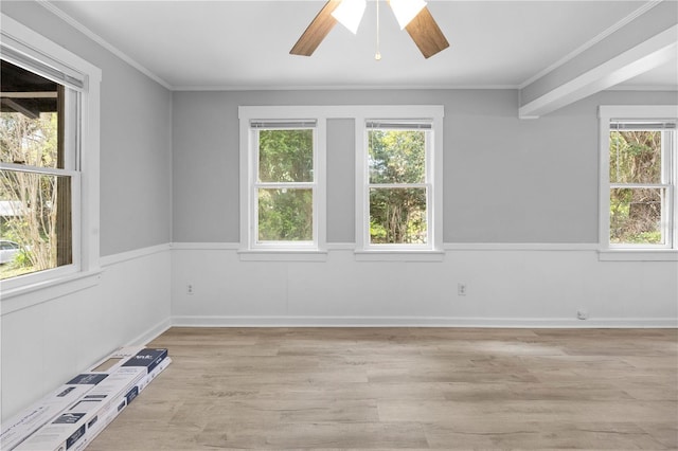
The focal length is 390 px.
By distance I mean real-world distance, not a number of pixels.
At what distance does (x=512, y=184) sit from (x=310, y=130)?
222cm

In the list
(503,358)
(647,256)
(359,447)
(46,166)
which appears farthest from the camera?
(647,256)

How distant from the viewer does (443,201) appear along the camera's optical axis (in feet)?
13.7

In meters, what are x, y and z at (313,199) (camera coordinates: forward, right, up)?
(4.26, -0.28, 0.28)

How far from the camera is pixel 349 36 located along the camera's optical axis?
2.94 metres

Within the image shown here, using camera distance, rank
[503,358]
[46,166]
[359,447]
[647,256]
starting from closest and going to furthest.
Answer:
[359,447], [46,166], [503,358], [647,256]

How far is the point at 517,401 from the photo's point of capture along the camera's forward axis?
8.34 ft

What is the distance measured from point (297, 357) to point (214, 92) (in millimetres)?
2854

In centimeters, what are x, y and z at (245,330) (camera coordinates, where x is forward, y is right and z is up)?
(404, -97, -109)

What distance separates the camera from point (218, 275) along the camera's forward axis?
422cm

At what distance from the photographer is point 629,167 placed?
4.20 metres

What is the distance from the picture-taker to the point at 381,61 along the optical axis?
3.47m

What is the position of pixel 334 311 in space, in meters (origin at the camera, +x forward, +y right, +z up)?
(4.20, -0.05, -0.92)

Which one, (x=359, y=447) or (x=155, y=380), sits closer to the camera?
(x=359, y=447)

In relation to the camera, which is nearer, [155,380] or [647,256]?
[155,380]

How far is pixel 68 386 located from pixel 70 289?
2.08ft

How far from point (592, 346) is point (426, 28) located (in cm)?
325

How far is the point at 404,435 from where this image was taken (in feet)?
7.12

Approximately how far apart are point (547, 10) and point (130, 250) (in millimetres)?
3704

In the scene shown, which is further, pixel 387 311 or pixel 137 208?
pixel 387 311

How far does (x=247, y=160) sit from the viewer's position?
4.18 metres

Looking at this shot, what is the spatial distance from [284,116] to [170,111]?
1.22m

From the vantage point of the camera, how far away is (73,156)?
2.82 meters
